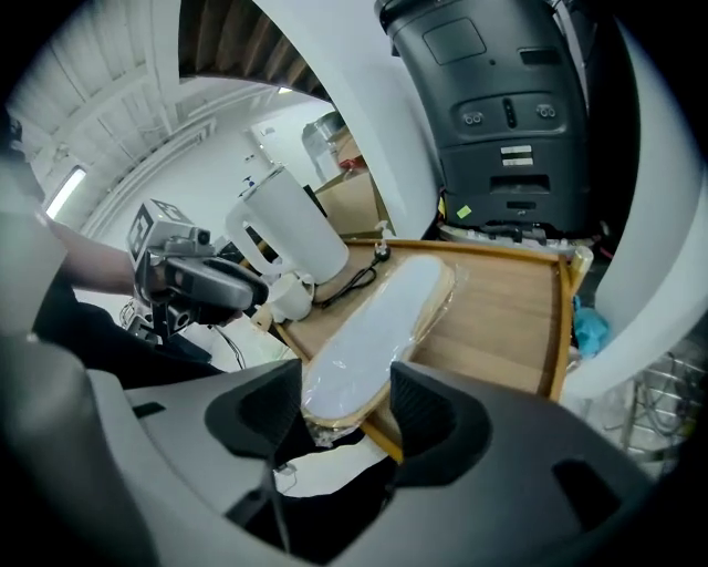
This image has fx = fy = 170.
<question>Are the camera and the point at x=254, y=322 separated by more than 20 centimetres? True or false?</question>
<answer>True.</answer>
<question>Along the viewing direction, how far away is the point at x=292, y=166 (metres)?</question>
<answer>2.666 metres.</answer>
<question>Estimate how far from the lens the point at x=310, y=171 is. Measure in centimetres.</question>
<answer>284.5 centimetres.</answer>
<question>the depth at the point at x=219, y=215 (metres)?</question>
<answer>2.185 metres.</answer>
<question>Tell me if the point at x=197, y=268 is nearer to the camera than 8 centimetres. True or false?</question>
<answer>False.</answer>
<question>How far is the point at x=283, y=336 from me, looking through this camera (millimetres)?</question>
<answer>323 millimetres.</answer>
